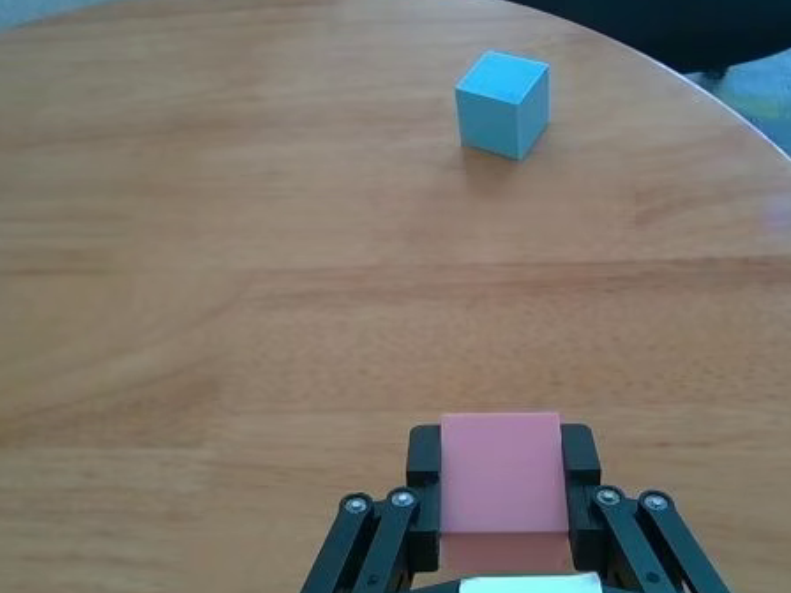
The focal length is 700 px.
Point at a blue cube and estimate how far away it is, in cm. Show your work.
Position in the image: (504, 92)
Edge pixels: (491, 150), (513, 55)
Span in the image = √((513 − 491)² + (150 − 55)²) = 98 px
Physical span ≈ 4.1 cm
Depth = focal length × physical span ÷ span in the image = 700 × 4.1 ÷ 98 = 29.3 cm
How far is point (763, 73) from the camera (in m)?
1.516
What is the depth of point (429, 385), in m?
0.235
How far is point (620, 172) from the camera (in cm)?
29.2
